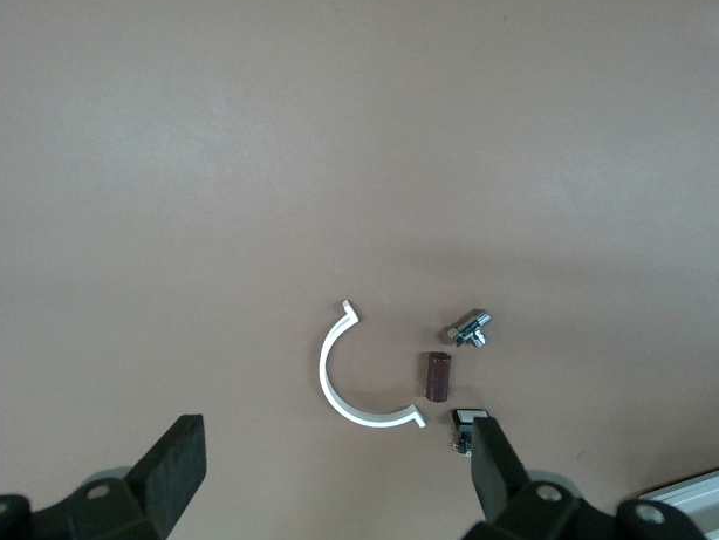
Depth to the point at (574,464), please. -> 650 mm
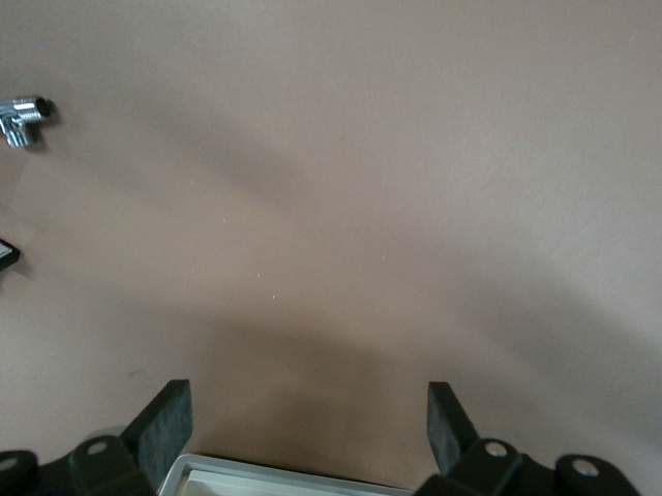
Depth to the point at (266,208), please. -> 354 mm
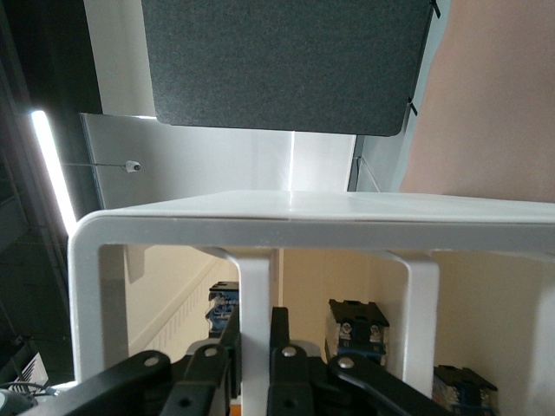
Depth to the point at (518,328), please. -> 173 mm
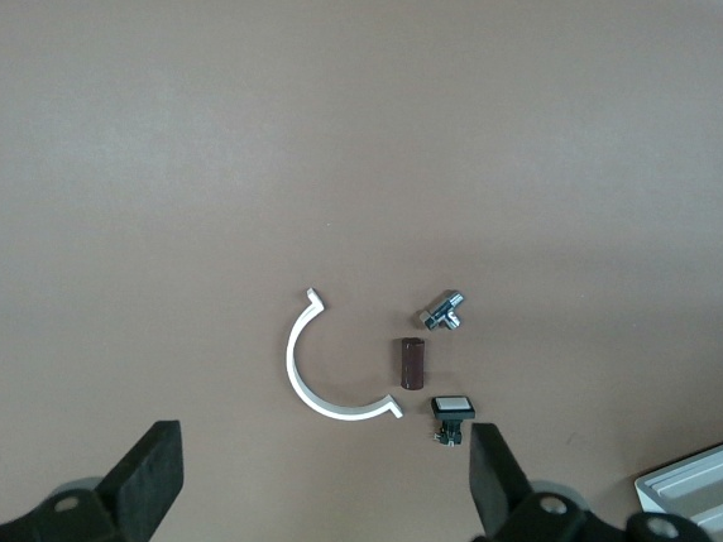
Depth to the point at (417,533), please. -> 678 mm
